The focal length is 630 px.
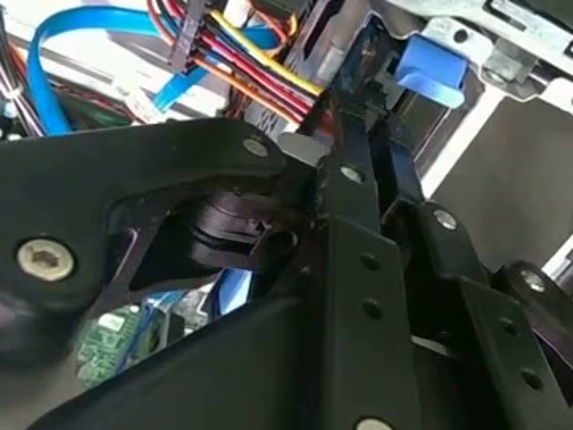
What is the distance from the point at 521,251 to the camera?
19.7 centimetres

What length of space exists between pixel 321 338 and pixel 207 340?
13mm

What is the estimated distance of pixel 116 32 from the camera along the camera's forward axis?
299 millimetres

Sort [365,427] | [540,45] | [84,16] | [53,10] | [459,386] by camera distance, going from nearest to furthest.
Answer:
1. [365,427]
2. [459,386]
3. [540,45]
4. [84,16]
5. [53,10]

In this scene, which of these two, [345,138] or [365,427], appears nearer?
[365,427]

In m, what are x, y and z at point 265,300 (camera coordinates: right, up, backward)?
(-0.003, -0.012, -0.088)

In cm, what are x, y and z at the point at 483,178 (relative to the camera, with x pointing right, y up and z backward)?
(8.0, 1.5, -25.3)

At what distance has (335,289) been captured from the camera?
82 mm

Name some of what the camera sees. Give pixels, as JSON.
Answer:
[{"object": "metal cage", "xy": [526, 57]}]

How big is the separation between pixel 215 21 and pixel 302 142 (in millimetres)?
43

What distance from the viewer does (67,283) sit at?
69mm

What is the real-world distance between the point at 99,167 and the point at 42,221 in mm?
15

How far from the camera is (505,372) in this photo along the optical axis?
82 mm

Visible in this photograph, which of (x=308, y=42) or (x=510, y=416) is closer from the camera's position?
(x=510, y=416)

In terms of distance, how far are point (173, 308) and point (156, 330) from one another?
0.049 ft

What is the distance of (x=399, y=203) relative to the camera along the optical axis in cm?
13.2

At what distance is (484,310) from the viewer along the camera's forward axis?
3.69 inches

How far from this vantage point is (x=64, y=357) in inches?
2.86
